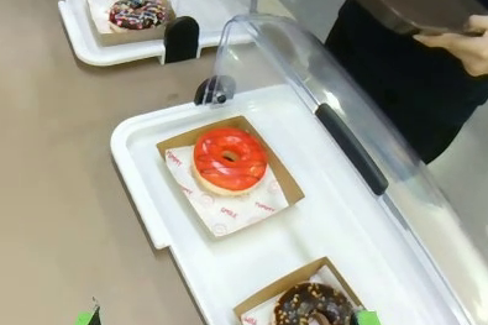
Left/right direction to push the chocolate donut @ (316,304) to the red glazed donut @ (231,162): left.
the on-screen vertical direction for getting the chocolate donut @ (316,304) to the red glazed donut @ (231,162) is up
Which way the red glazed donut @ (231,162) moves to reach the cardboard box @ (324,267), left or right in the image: right.
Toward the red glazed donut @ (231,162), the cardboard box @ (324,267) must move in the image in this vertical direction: up.
